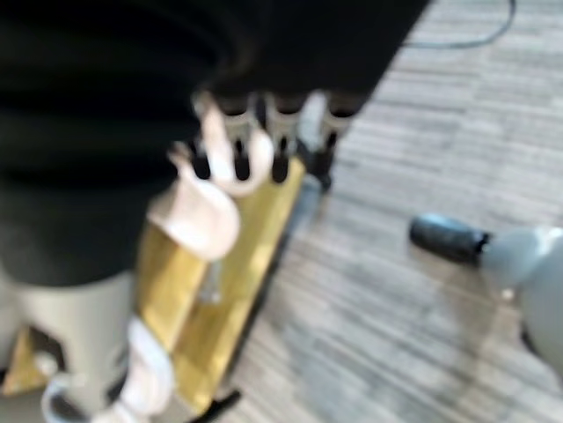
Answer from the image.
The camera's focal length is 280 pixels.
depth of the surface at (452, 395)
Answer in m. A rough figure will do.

0.48 metres.

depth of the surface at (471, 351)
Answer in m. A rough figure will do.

0.47 metres.

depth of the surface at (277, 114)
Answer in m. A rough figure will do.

0.12 metres.

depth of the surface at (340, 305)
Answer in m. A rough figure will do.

0.57 metres.

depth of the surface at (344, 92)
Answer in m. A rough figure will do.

0.09 metres.

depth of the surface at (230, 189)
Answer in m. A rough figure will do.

0.34 metres.

